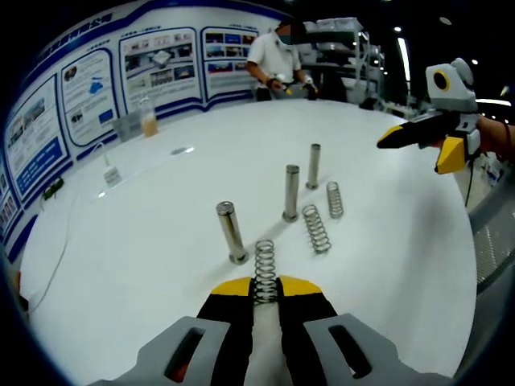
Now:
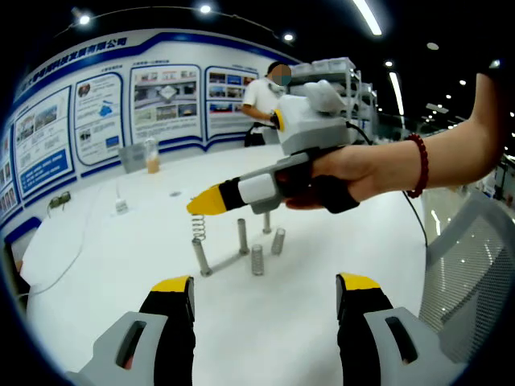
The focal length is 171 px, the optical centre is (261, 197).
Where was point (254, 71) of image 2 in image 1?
[254, 30]
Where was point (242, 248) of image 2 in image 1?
[288, 212]
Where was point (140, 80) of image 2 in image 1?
[130, 50]
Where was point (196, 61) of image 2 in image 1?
[190, 23]
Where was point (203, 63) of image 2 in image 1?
[198, 25]
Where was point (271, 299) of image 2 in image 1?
[348, 287]
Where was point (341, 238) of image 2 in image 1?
[396, 196]
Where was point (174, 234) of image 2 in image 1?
[181, 200]
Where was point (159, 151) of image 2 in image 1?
[156, 116]
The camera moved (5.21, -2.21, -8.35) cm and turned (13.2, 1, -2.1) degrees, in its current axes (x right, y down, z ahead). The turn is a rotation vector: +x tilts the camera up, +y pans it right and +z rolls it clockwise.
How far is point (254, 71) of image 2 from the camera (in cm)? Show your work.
Match in image 1: (254, 30)
Lens distortion: too large to triangulate
Depth ≈ 226.3 cm
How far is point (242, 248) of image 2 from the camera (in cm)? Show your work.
Match in image 1: (288, 212)
Lens distortion: small
Corrected for the turn = (288, 212) rotated by (-13.2, -1, 2.1) degrees = (285, 254)
Shift in x = 285 - 242 = 43 px
Pixels from centre = 285 - 261 = 24 px
Depth = (focal length * move right - pixels from centre * move ahead) / shift = (171 * 5.21 - 24 * (-8.35)) / 43 = (890.91 - (-200.4)) / 43 = 1091.31 / 43 = 25.4 cm
